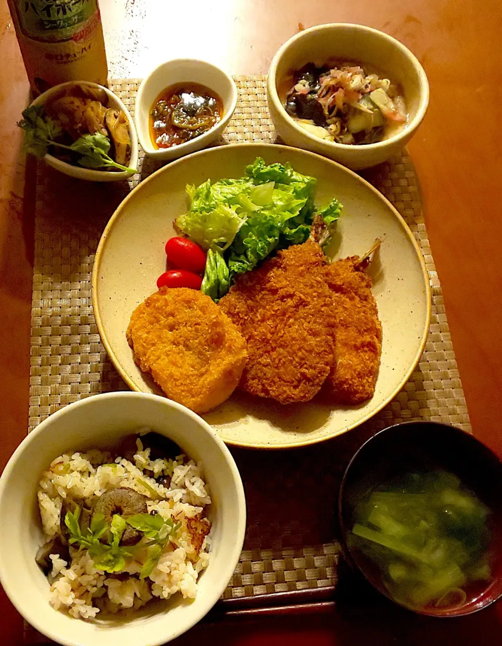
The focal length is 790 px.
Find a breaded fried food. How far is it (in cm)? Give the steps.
Position in the image: (285, 324)
Edge pixels: (284, 403), (286, 249)
Size in pixels = sqrt((286 - 284)^2 + (403 - 249)^2) = 154 px
Physical size ≈ 10.8 cm
Depth = focal length * physical size / size in pixels = 790 * 10.8 / 154 = 55.4 cm
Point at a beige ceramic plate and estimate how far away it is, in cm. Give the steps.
Position in the image: (356, 236)
Edge pixels: (103, 236), (425, 335)
Size in pixels = sqrt((425 - 103)^2 + (335 - 236)^2) = 337 px
Physical size ≈ 25.1 cm
Depth = focal length * physical size / size in pixels = 790 * 25.1 / 337 = 58.8 cm
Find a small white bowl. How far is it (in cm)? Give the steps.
Position in the image: (361, 54)
Edge pixels: (270, 69), (428, 104)
Size in pixels = sqrt((428 - 270)^2 + (104 - 69)^2) = 162 px
Physical size ≈ 13.3 cm
Depth = focal length * physical size / size in pixels = 790 * 13.3 / 162 = 64.9 cm
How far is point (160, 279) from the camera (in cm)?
58.9
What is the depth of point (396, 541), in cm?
48.7
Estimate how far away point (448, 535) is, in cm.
49.2
